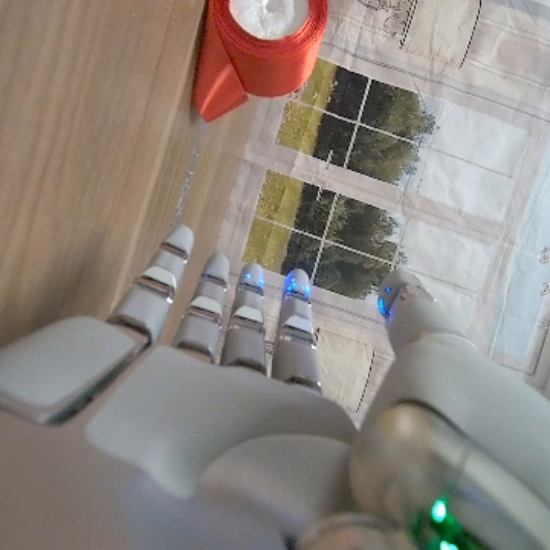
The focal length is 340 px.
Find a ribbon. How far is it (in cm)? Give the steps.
Pixel: (254, 66)
Endpoints: (199, 61), (313, 61)
Size in the image = 313 - 199 = 114 px
Physical size ≈ 8.7 cm
Distance from the camera = focal length · physical size / size in the image = 340 · 8.7 / 114 = 25.9 cm
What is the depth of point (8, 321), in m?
0.14
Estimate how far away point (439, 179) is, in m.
0.59
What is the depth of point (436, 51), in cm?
58.1
